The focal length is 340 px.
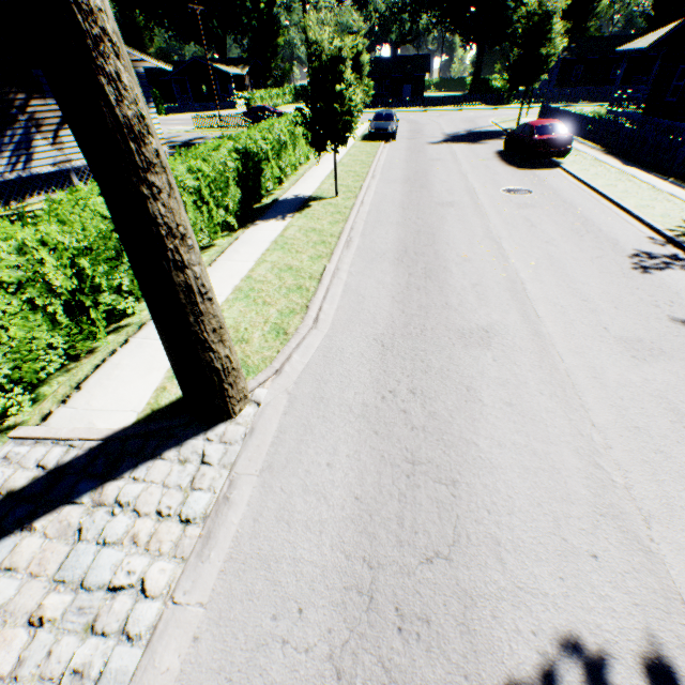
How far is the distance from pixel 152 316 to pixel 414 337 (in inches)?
168

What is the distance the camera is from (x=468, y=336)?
6.30 meters

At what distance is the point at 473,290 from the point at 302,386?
4551 millimetres

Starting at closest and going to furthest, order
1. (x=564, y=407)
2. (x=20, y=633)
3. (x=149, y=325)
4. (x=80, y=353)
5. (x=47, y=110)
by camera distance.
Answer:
(x=20, y=633)
(x=564, y=407)
(x=80, y=353)
(x=149, y=325)
(x=47, y=110)

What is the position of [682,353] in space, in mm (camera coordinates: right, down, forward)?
(5674, 188, 5719)

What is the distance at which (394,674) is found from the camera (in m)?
2.79

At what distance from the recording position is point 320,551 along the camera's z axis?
11.6 ft

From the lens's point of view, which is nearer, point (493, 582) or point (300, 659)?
point (300, 659)

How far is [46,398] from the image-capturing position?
5.42m

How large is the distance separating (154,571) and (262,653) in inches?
53.5

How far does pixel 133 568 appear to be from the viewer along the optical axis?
136 inches

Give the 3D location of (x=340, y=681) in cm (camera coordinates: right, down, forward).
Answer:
(-1, 274, 277)

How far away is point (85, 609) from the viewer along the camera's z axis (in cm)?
320

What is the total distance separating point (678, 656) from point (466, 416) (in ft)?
8.96

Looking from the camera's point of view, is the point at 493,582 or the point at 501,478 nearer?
the point at 493,582

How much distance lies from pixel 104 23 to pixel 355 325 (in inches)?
200

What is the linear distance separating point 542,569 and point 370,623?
5.71 feet

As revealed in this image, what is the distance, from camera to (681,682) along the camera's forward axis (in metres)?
2.70

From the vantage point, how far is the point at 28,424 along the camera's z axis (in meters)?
4.95

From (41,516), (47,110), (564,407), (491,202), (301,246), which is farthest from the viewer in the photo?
(47,110)

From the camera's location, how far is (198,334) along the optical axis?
4090 mm

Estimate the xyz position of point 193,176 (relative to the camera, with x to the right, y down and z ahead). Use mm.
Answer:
(-3866, -4309, 8867)

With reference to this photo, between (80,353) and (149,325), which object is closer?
(80,353)
